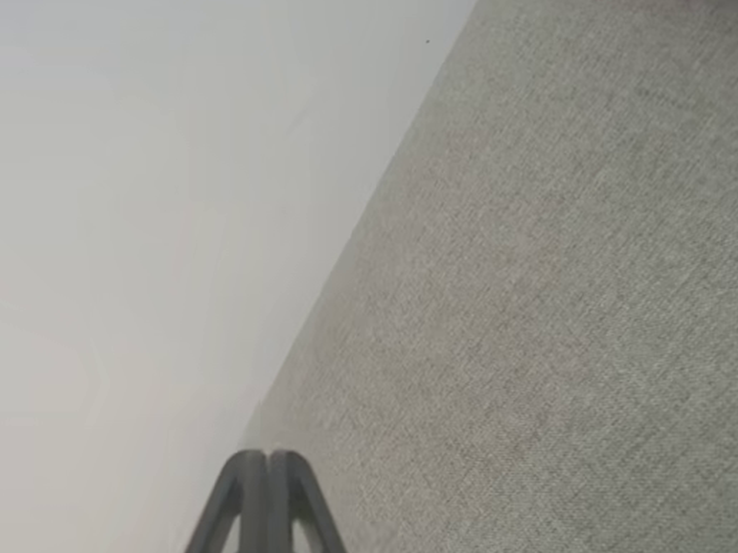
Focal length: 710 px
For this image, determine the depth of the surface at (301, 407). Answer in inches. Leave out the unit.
14.5

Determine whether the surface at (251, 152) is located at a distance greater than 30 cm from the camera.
yep

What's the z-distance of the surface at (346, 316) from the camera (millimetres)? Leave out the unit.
360

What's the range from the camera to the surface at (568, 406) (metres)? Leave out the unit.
0.197

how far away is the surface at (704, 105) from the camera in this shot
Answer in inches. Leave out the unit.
7.8

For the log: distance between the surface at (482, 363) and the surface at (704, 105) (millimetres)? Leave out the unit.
94

